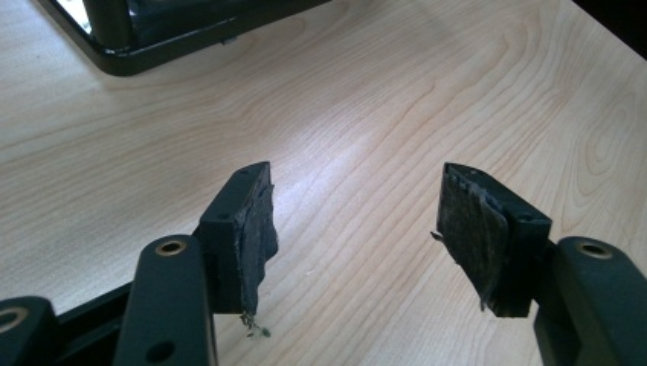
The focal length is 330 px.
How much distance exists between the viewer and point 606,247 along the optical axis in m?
0.068

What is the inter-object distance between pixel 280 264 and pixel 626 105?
1.257ft

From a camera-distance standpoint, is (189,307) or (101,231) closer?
(189,307)

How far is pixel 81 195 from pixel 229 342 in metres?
0.083

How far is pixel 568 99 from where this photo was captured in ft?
0.968

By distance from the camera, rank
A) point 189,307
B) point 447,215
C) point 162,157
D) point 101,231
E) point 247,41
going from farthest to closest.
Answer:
1. point 247,41
2. point 162,157
3. point 101,231
4. point 447,215
5. point 189,307

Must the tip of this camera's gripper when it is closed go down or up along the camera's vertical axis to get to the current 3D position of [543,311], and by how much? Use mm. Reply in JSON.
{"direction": "down", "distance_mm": 26}

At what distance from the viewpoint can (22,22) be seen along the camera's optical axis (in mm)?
161

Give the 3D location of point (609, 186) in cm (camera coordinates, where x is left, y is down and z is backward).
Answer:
(-21.9, 0.3, -25.2)

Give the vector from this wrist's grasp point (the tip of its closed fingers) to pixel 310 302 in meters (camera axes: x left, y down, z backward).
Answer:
(0.016, 0.049, -0.030)

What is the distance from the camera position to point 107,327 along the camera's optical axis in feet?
0.204

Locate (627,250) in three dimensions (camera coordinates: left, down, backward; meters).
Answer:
(-0.207, 0.046, -0.224)

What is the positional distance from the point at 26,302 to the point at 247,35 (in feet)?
0.615

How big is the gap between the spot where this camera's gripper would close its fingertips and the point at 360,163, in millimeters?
76

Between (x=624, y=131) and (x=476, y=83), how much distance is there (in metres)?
0.162

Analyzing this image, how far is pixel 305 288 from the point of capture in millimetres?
144

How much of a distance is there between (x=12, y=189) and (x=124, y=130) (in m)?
0.046

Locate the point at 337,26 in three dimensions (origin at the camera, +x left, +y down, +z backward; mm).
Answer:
(-10, -113, -238)

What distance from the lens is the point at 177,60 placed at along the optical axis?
17.9 centimetres

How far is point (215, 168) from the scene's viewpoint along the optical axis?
0.515ft

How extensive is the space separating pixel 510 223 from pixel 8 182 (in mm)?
172

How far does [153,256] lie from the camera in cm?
6.6

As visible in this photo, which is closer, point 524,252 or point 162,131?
point 524,252

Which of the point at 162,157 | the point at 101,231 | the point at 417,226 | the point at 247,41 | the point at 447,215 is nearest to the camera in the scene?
the point at 447,215

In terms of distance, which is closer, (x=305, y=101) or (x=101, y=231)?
(x=101, y=231)

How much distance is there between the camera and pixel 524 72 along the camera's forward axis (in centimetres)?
29.3

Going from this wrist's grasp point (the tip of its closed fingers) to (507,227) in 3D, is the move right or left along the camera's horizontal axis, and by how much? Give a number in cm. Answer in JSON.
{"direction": "right", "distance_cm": 3.1}
